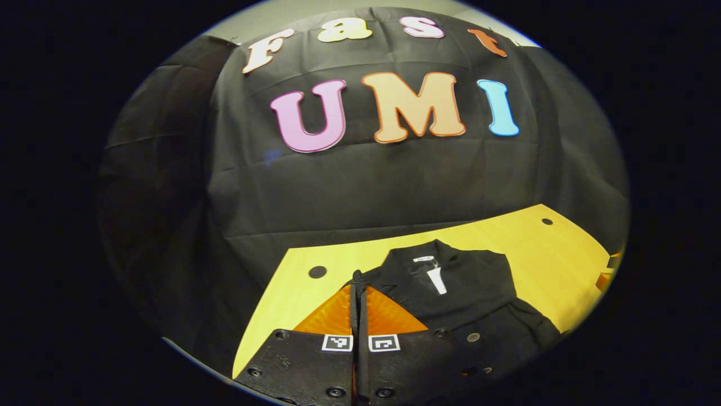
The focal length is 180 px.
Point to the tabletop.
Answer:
[523, 242]

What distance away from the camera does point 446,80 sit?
0.419m

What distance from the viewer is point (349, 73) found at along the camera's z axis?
1.505ft

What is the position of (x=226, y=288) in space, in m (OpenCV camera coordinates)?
(-0.622, 0.442, 0.564)

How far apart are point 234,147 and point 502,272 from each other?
40.29 inches

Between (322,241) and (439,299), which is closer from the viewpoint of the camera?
(439,299)

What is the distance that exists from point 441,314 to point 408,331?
0.221 m

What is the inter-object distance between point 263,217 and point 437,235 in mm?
664

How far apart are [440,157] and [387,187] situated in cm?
22.2

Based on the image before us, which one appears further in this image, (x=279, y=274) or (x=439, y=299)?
(x=279, y=274)

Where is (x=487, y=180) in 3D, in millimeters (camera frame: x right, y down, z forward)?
(501, -110, 570)

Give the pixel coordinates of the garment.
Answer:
[467, 294]

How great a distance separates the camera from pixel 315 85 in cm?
48.8

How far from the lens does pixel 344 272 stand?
41.1 centimetres

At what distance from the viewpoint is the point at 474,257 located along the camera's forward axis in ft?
1.143

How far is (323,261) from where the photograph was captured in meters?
0.464

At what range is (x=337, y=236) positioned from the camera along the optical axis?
0.689m

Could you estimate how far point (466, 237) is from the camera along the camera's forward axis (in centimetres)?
45.0

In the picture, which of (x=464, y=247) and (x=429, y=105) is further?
(x=429, y=105)
